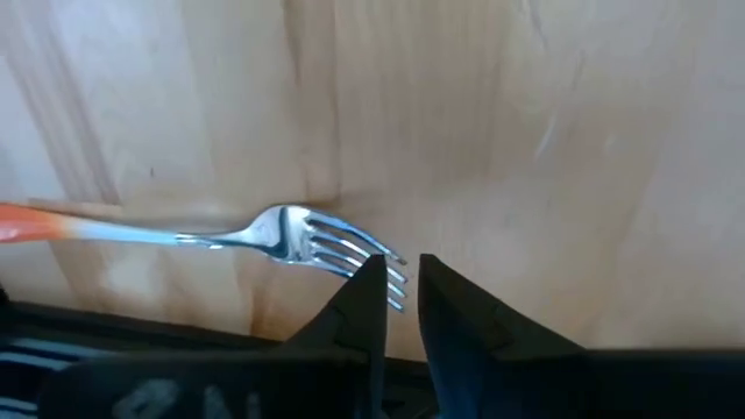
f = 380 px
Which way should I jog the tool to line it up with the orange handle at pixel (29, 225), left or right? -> Left
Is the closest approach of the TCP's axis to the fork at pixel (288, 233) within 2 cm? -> No
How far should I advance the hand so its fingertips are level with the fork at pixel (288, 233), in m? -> Approximately 0.030 m
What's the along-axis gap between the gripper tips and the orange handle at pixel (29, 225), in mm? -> Approximately 46 mm
